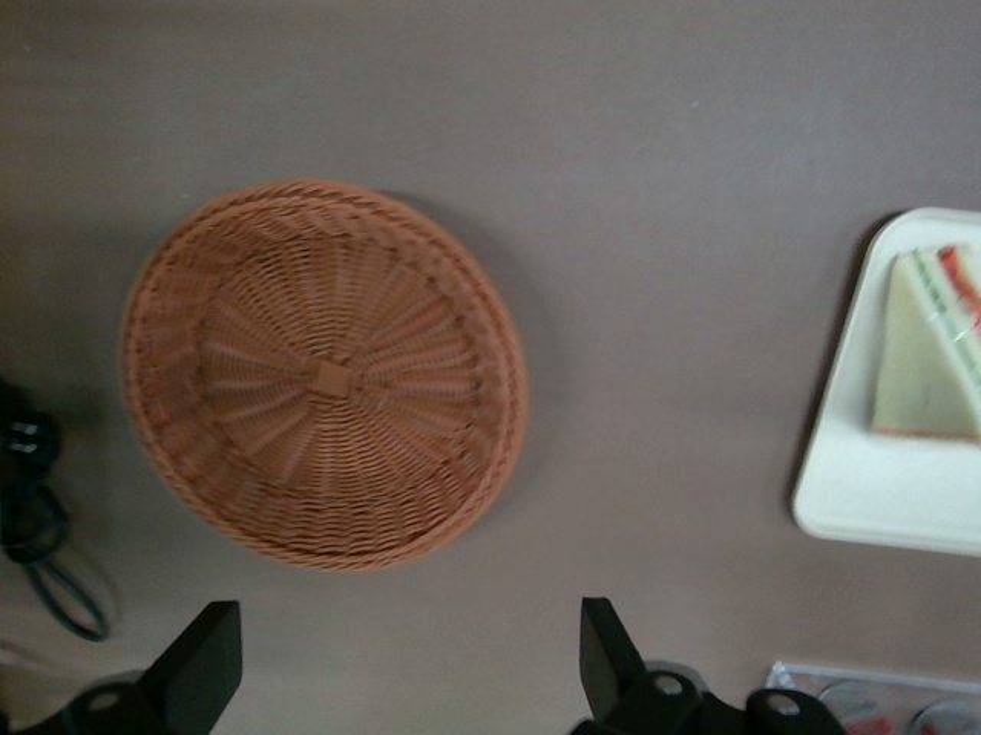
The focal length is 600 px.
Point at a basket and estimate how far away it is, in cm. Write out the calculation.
Pixel: (325, 375)
Opposite edges: (124, 375), (524, 375)
Size in the image = 524 - 124 = 400 px
True size ~ 28.6 cm
Depth = focal length * true size / size in the image = 600 * 28.6 / 400 = 42.9 cm
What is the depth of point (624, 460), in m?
0.489
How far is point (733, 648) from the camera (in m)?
0.541
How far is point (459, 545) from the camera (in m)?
0.518
